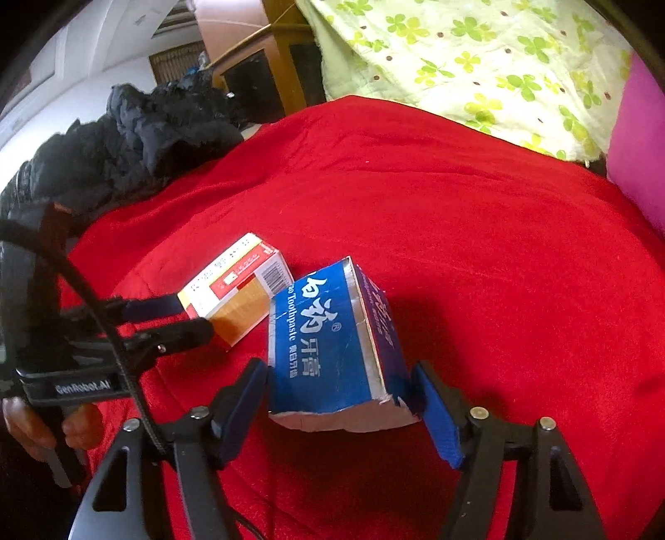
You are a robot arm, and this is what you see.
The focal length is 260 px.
Query: Estimate how far from the lens the torn blue toothpaste box located at (333,345) is.
Result: Maybe 0.108 meters.
Query: Where along the depth axis is pixel (403,427), counting from the camera?
Result: About 0.113 meters.
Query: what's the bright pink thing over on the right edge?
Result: looks like a pillow or cushion
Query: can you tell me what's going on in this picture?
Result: a black gripper with blue-tipped jaws is reaching toward two small cardboard boxes on red fabric, with a second hand-held gripper at the left.
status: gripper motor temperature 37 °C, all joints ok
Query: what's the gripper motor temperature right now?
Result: the gripper motor is at 37 °c.
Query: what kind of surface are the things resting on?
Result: they're on a soft red blanket or bedspread.
